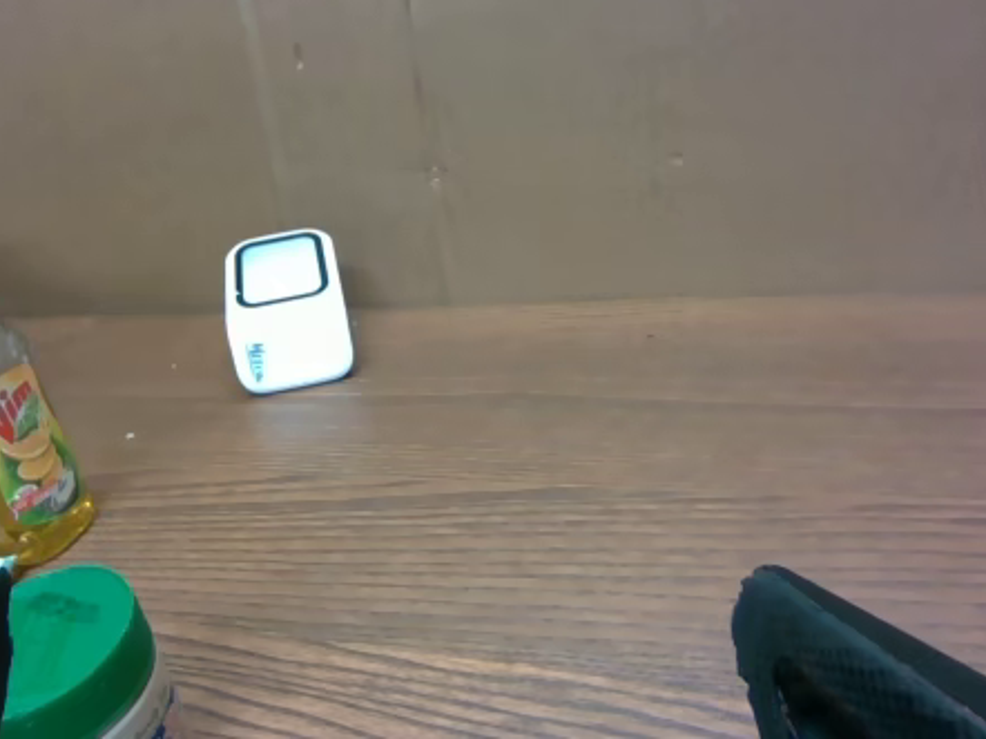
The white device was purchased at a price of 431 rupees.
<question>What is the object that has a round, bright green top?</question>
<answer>It is a jar with a lid.</answer>
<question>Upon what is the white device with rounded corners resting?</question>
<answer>A wood-grained surface</answer>
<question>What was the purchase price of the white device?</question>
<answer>The purchase price of the white device was 431 rupees.</answer>
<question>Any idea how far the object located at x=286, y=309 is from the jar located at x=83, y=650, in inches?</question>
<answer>My estimate is 13.0 inches.</answer>
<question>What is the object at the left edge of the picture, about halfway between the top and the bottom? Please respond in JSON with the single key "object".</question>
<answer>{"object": "bottle"}</answer>
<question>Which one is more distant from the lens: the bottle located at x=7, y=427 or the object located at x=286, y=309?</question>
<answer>The farther one is the object located at x=286, y=309.</answer>
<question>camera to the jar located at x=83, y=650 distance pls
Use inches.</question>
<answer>Approximately 9.2 inches.</answer>
